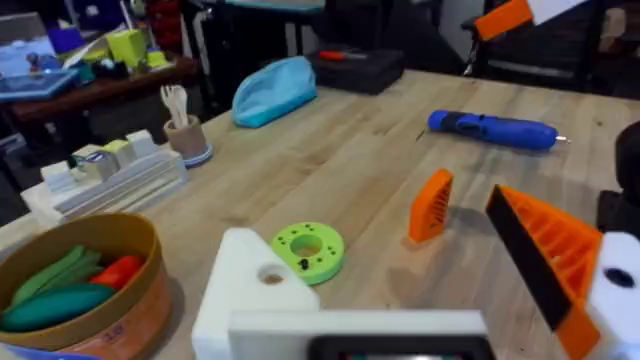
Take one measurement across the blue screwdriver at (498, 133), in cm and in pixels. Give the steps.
True size ≈ 4.3 cm
Endpoints: (497, 143), (500, 118)
Size in pixels = √((500 − 497)² + (143 − 118)²) = 25 px
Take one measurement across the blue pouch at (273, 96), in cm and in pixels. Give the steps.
True size ≈ 9.7 cm
Endpoints: (260, 70), (282, 114)
Size in pixels = √((282 − 260)² + (114 − 70)²) = 49 px
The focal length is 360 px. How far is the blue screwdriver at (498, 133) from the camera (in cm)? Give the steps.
Distance from the camera = focal length × true size ÷ size in pixels = 360 × 4.3 ÷ 25 = 61.9 cm
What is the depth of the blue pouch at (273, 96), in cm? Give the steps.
Distance from the camera = focal length × true size ÷ size in pixels = 360 × 9.7 ÷ 49 = 71.3 cm
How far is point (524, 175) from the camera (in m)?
0.551
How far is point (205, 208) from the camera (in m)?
0.528
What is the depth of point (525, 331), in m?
0.342
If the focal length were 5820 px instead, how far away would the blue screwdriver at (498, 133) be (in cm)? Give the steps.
Distance from the camera = focal length × true size ÷ size in pixels = 5820 × 4.3 ÷ 25 = 1001.0 cm
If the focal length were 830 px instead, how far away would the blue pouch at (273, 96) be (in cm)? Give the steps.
Distance from the camera = focal length × true size ÷ size in pixels = 830 × 9.7 ÷ 49 = 164.3 cm
